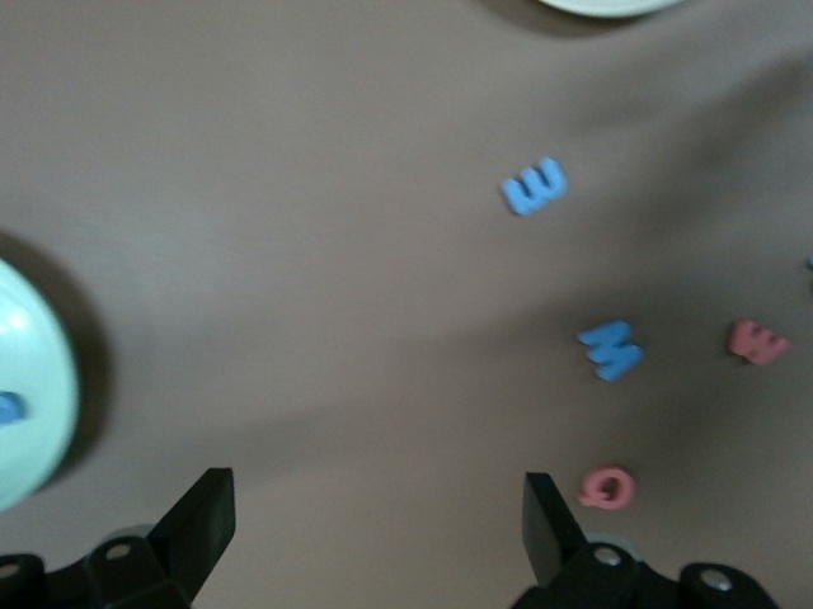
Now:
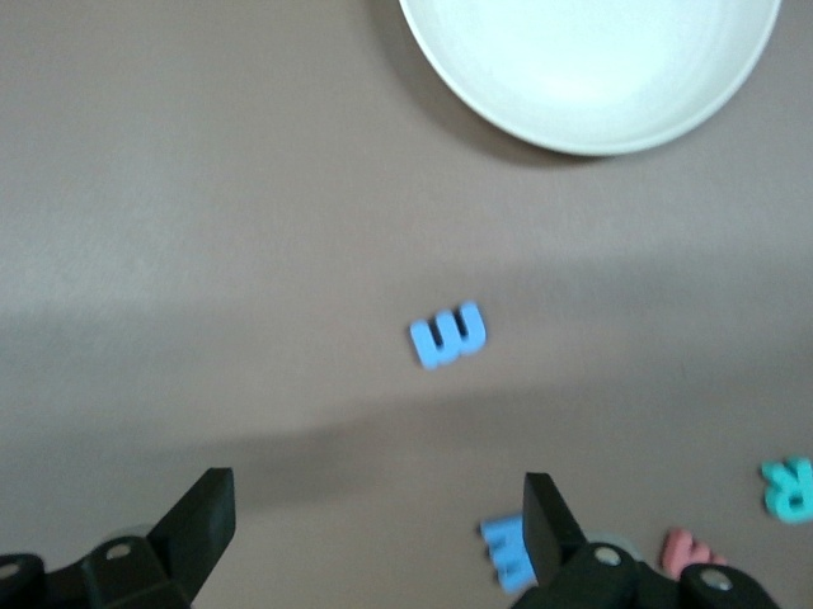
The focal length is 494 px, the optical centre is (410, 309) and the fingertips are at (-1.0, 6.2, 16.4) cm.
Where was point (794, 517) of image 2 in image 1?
out of view
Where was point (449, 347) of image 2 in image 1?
[537, 194]
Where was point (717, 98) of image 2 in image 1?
out of view
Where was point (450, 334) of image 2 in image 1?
[536, 185]
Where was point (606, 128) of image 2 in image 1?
out of view
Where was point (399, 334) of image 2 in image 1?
[493, 192]
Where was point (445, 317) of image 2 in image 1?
[528, 173]
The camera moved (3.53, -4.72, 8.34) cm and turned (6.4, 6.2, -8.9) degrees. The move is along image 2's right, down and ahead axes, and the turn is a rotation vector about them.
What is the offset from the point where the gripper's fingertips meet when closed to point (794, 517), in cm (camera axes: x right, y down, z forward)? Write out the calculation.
Match in image 1: out of view, so can't triangulate
Depth ≈ 28.4 cm
Right of the camera ≈ 22.3 cm
Down from the camera ≈ 12.1 cm
From the fingertips = (right, down, depth) - fingertips = (22.3, 12.1, 28.4) - (-1.0, 6.2, 16.4) = (23.3, 5.9, 12.0) cm
Between the fingers? no
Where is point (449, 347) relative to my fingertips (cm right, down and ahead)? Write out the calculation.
Match in image 1: (537, 194)
Lens distortion: small
With the camera's turn undone = (537, 194) rotated by (-6.4, -6.2, 8.9) degrees = (491, 269)
Disparity in y = 269 - 347 = -78 px
Pixels from centre = 269 - 309 = -40 px
Depth = (focal length × move down - pixels from centre × move ahead) / disparity = (494 × (-4.72) - (-40) × 8.34) / (-78) = (-2331.68 - (-333.6)) / (-78) = -1998.08 / (-78) = 25.6 cm
Right of the camera = (x - centre x) × depth / focal length = (449 - 410) × 25.6 / 494 = 2.0 cm
Down from the camera = (y - centre y) × depth / focal length = (347 - 309) × 25.6 / 494 = 2.0 cm
From the fingertips = (right, down, depth) - fingertips = (2.0, 2.0, 25.6) - (-1.0, 6.2, 16.4) = (3.0, -4.2, 9.2) cm
Between the fingers? no
